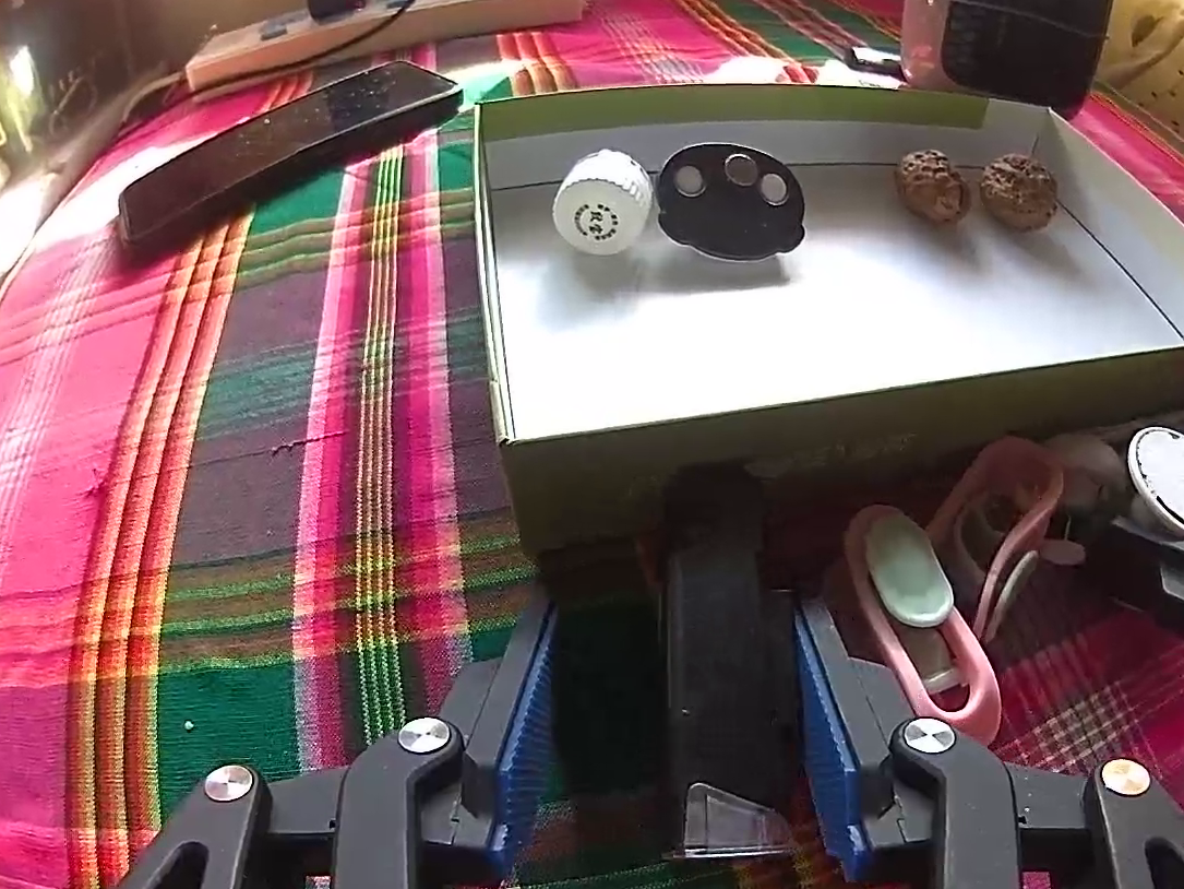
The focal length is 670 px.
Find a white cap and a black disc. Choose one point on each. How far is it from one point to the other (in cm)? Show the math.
White cap: pixel (604, 203), depth ≈ 18.0 cm
Black disc: pixel (731, 200), depth ≈ 19.2 cm
Offset across the image ≈ 3.7 cm
Depth offset = 19.2 - 18.0 = 1.2 cm
Total distance = sqrt(offset across the image^2 + depth offset^2) = sqrt(3.7^2 + 1.2^2) = 3.9 cm
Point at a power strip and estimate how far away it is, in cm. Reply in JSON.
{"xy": [482, 11], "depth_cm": 33.2}
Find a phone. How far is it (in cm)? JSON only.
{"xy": [292, 149], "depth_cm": 22.4}
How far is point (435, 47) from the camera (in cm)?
32.7
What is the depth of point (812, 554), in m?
0.14
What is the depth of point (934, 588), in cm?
11.1
